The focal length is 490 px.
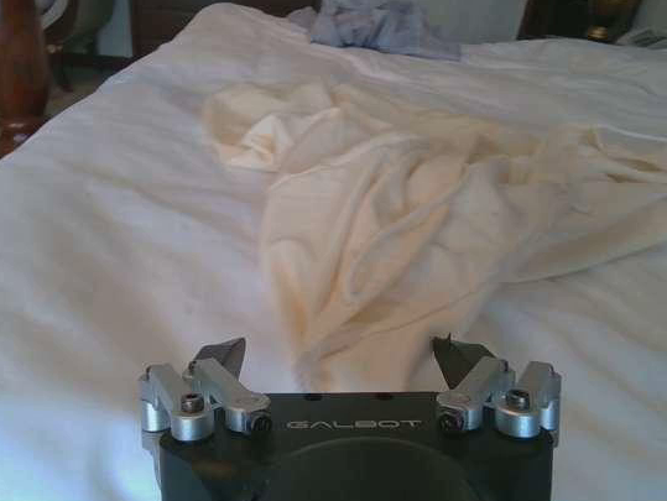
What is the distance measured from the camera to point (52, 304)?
22.6cm

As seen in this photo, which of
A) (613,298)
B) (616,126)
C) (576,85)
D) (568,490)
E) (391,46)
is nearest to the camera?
(568,490)

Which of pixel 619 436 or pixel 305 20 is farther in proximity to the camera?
pixel 305 20

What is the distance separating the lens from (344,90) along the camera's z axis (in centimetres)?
57.6

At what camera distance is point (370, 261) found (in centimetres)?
29.1

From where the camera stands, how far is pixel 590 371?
27.7 cm

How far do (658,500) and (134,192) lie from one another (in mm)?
344

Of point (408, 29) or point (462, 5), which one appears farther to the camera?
point (462, 5)

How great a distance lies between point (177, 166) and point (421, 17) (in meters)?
1.12

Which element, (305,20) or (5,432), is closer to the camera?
(5,432)

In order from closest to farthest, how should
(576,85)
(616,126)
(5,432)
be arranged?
(5,432) < (616,126) < (576,85)

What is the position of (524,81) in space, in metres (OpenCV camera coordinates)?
(0.415, -0.370, 1.069)

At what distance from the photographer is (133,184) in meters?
0.35

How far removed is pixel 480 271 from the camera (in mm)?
307

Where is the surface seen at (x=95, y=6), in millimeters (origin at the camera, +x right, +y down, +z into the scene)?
(-1434, -1473, 2833)

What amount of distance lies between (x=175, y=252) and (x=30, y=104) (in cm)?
58.0

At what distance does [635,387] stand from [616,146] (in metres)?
0.32

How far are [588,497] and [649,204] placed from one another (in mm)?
303

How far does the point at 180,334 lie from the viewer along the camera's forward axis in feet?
0.78

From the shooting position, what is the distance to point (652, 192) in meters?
0.44

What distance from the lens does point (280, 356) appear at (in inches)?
9.62

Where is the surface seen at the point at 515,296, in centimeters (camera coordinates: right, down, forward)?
(11.7, 2.9, 32.0)

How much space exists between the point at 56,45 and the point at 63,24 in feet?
0.40
